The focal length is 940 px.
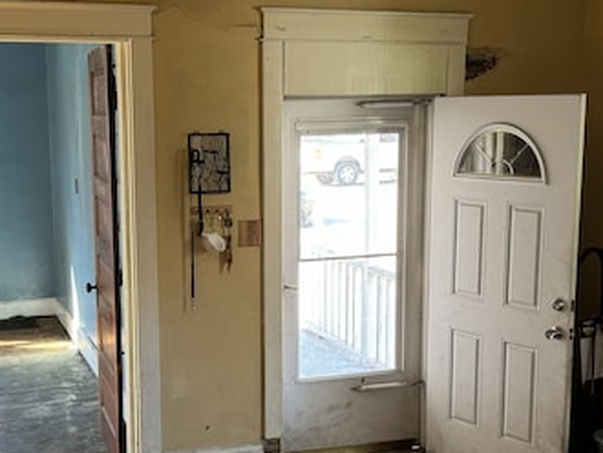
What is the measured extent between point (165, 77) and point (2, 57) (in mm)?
4242

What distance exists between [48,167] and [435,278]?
4.46 m

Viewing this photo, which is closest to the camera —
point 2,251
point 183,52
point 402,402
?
point 183,52

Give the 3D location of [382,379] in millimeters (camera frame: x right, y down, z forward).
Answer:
(424, 800, 4923)

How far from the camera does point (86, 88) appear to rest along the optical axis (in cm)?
625

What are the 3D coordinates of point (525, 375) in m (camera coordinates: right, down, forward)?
(1.04, 0.70, 4.42)

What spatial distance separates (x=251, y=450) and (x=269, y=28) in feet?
6.57

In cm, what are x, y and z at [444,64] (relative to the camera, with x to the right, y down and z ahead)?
(70, -80, 472)

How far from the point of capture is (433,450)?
486 cm

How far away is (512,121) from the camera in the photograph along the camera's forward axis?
438cm

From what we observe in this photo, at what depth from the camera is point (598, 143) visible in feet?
16.0

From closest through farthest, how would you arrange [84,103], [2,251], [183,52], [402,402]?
[183,52] < [402,402] < [84,103] < [2,251]

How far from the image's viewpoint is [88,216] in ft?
21.2

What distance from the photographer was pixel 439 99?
15.4 ft

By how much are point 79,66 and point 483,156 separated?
3258mm

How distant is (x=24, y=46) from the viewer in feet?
26.0

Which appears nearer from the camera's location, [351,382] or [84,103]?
[351,382]

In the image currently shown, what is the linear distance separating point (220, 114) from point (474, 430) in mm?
1982

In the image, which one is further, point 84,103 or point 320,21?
point 84,103

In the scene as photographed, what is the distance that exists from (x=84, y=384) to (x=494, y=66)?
131 inches

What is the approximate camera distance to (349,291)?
191 inches

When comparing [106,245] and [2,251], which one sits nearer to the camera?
[106,245]

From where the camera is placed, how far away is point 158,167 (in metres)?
4.23
